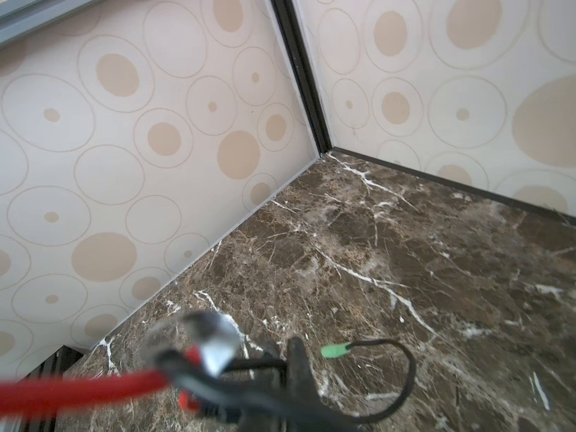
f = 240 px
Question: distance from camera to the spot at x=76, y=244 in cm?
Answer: Around 44.3 cm

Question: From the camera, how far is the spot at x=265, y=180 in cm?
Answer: Around 62.1 cm

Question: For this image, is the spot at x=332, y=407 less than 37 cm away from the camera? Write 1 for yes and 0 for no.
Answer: 1

